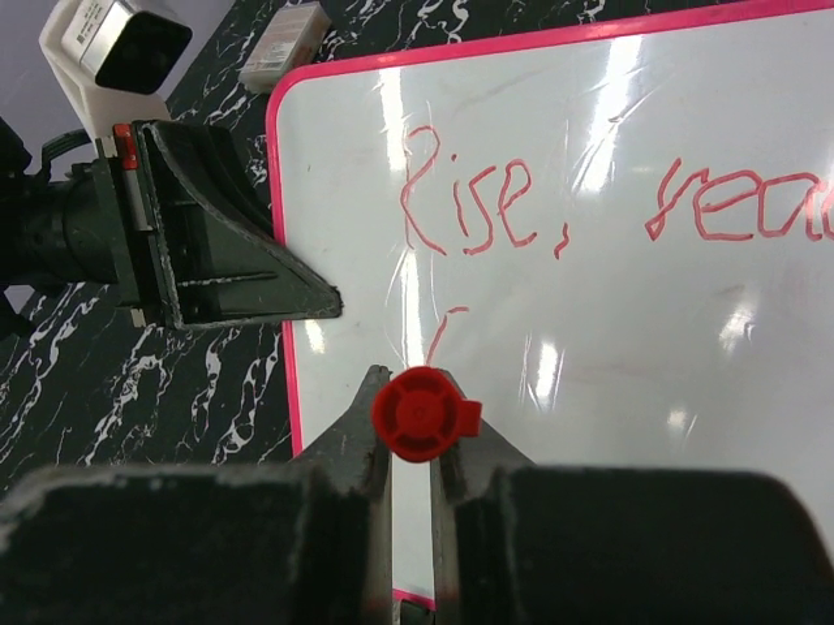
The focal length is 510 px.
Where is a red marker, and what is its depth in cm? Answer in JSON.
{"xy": [421, 413], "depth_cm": 8.7}
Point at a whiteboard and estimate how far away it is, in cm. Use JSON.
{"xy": [571, 218], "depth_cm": 20.8}
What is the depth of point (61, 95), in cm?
59.7
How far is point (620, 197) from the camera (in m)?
0.199
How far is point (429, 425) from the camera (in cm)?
8.7
